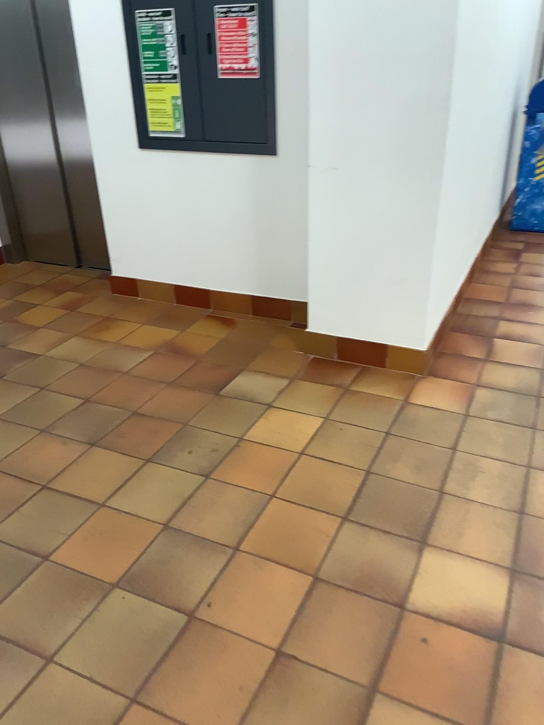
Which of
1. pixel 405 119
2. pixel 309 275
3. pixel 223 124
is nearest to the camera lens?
pixel 405 119

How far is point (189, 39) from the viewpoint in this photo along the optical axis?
2824 mm

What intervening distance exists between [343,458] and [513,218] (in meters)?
3.19

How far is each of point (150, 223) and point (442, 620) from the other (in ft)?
8.47

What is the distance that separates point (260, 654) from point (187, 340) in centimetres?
183

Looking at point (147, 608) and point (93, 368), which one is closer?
point (147, 608)

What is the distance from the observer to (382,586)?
65.0 inches

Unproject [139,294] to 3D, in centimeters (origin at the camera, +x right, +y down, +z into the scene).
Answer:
(-79, -36, 360)

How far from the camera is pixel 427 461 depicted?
2127mm

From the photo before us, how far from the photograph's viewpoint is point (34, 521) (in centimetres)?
190

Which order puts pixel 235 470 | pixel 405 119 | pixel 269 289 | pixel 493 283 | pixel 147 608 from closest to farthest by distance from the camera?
pixel 147 608, pixel 235 470, pixel 405 119, pixel 269 289, pixel 493 283

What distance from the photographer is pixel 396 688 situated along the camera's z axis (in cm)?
139

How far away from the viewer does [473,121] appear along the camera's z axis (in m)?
2.53

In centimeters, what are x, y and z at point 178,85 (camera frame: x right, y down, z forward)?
(-45, -132, 294)

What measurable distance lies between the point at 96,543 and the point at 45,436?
0.67 meters

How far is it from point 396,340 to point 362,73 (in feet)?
3.57

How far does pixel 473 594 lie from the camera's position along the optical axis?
1.62 m

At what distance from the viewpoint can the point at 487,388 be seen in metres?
2.56

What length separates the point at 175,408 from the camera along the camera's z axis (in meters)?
2.48

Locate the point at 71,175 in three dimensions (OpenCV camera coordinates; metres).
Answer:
(-1.30, -1.16, 3.91)

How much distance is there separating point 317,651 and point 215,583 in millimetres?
339

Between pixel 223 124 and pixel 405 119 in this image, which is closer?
pixel 405 119
